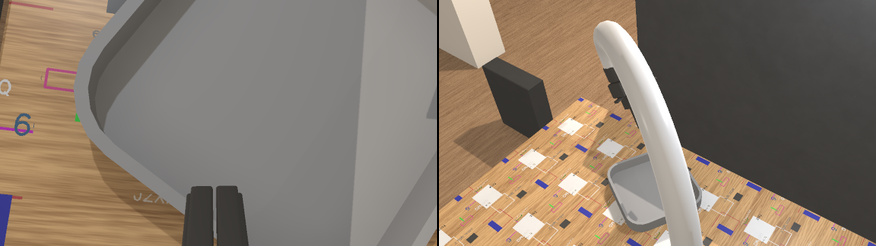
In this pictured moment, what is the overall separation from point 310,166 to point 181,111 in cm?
8.6

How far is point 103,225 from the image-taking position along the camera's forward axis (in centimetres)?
25.6

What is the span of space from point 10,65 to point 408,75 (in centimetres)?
24.6

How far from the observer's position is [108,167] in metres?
0.26

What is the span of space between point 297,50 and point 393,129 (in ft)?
0.26

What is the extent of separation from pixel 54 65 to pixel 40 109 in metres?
0.03

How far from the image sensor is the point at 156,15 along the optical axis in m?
0.27

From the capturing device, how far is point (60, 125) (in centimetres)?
25.9

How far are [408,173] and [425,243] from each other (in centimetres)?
5.2

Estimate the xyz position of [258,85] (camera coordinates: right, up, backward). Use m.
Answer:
(0.024, 0.023, -0.278)

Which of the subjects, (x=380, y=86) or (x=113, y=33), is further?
(x=380, y=86)

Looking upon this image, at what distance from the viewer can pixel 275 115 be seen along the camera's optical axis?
27.7 centimetres

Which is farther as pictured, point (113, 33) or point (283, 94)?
point (283, 94)

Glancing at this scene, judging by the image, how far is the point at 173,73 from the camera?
27.0cm

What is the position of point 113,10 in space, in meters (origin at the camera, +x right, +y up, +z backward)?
(-0.063, 0.068, -0.272)

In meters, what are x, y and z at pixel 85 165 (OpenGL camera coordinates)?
(-0.076, -0.024, -0.259)

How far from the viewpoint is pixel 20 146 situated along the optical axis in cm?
25.4

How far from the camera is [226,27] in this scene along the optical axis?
0.28 m

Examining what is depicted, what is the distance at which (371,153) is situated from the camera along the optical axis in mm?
284

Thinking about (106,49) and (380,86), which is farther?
(380,86)

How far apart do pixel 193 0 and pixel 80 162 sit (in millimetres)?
118
